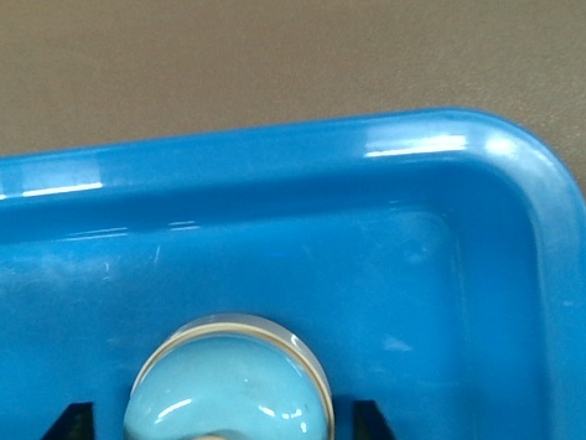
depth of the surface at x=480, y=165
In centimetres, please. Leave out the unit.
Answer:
12.5
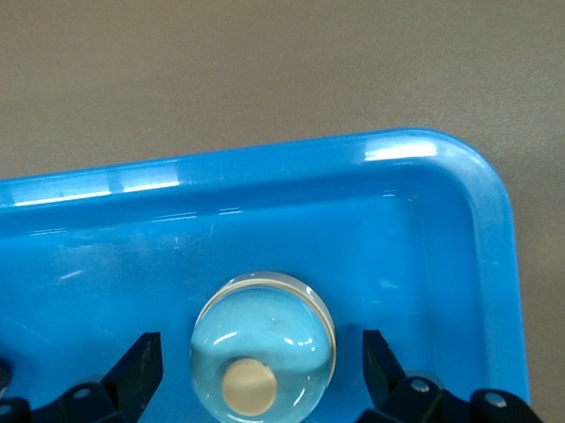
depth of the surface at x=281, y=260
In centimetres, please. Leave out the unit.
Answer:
15.8
